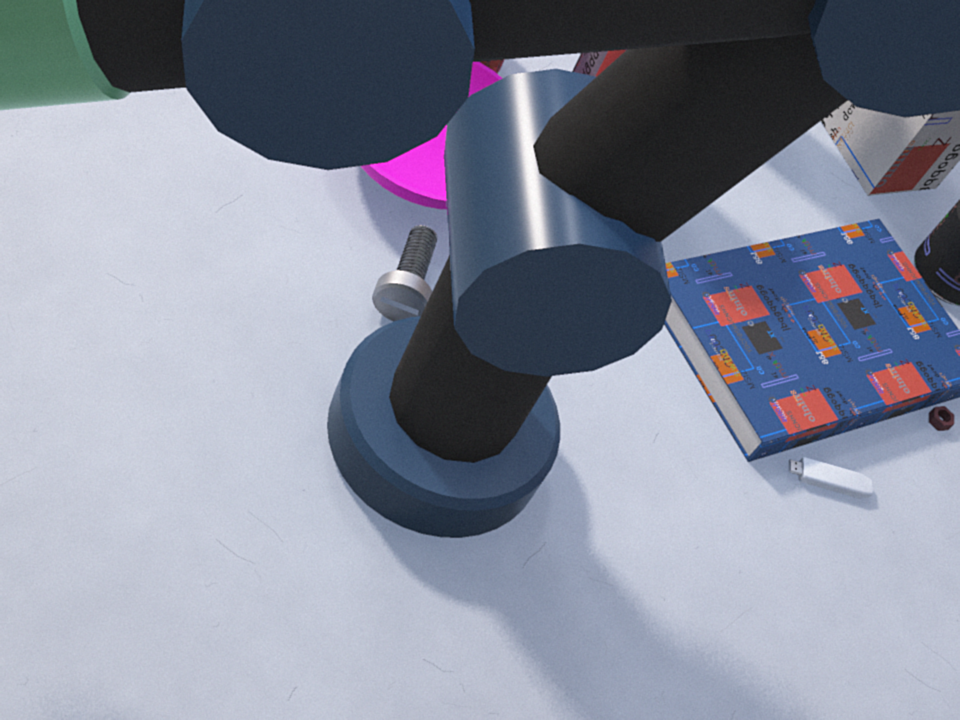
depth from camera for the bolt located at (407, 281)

724 mm

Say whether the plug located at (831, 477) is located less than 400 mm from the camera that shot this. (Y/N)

N

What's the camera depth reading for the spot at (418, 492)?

650 mm

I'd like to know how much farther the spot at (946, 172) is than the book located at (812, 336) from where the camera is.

132 mm

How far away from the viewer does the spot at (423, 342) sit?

629 mm

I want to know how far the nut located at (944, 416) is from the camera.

829 mm

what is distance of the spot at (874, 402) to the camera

794 mm

